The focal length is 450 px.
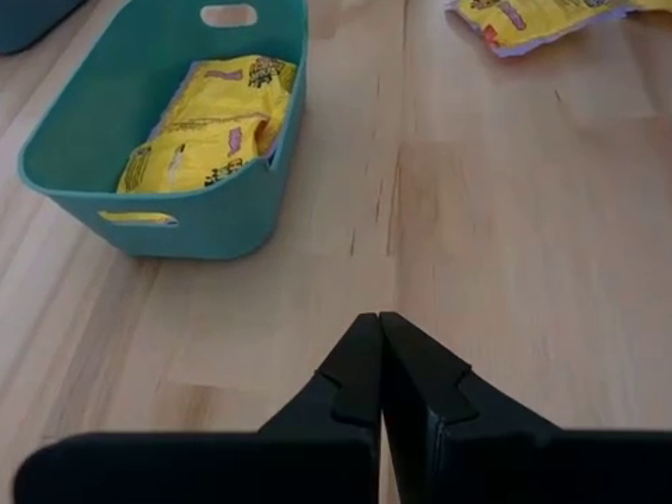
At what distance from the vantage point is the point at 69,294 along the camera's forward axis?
21.5 cm

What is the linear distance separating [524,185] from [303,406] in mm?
194

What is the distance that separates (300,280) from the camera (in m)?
0.21

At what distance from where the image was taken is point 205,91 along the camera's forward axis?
25.4cm

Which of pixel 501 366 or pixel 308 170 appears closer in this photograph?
pixel 501 366

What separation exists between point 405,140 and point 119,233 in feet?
0.50

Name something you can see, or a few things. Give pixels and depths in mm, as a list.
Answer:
- teal bowl (90,160): 217 mm

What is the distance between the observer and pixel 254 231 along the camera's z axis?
7.94 inches

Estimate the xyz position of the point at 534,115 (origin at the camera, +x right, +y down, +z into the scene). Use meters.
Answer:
(0.108, -0.075, 0.249)

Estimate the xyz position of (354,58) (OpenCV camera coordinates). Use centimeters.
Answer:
(1.2, -12.6, 29.5)

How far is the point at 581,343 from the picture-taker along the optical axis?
0.18 meters

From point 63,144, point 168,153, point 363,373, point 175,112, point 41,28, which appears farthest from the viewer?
point 41,28

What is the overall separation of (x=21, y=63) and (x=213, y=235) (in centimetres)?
27.1

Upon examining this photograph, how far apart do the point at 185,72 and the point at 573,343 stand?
0.26 m

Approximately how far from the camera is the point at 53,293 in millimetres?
217

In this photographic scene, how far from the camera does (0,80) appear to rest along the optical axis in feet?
1.07

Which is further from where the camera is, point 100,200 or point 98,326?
point 98,326

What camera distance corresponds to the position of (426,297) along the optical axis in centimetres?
19.5
